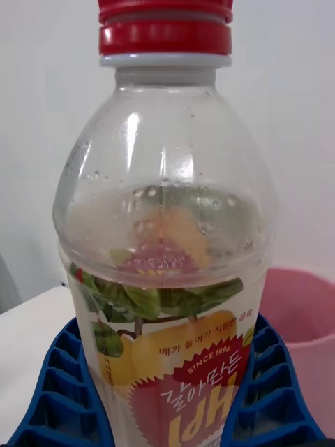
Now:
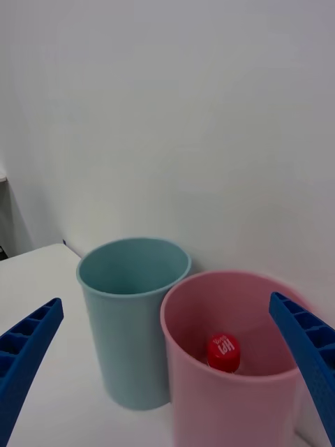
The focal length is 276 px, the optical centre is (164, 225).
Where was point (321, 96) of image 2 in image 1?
[307, 111]
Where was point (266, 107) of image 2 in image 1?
[262, 125]
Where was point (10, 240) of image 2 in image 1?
out of view
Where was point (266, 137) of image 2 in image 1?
[266, 149]
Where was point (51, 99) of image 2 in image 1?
[43, 147]
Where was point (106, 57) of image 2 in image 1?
[102, 103]
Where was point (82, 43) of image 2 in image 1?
[76, 94]
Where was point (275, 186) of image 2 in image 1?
[280, 187]
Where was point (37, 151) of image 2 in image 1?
[27, 199]
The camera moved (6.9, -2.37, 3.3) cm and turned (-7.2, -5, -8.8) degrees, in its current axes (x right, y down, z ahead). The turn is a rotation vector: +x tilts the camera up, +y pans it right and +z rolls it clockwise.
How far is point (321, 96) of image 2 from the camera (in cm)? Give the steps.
Same point in image 1: (307, 111)
Lens distortion: small
Corrected for the turn = (307, 111) rotated by (7.2, 5, 8.8) degrees = (370, 89)
Disparity in x = 370 - 321 = 49 px
Pixels from centre = 370 - 164 = 206 px
Depth = (focal length · move right - pixels from centre · move ahead) / disparity = (276 · 6.9 - 206 · 3.3) / 49 = (1904.4 - 679.8) / 49 = 1224.6 / 49 = 25.0 cm
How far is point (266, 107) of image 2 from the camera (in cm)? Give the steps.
Same point in image 1: (262, 125)
Lens distortion: small
Corrected for the turn = (262, 125) rotated by (7.2, 5, 8.8) degrees = (315, 99)
Disparity in x = 315 - 266 = 49 px
Pixels from centre = 315 - 164 = 151 px
Depth = (focal length · move right - pixels from centre · move ahead) / disparity = (276 · 6.9 - 151 · 3.3) / 49 = (1904.4 - 498.3) / 49 = 1406.1 / 49 = 28.7 cm
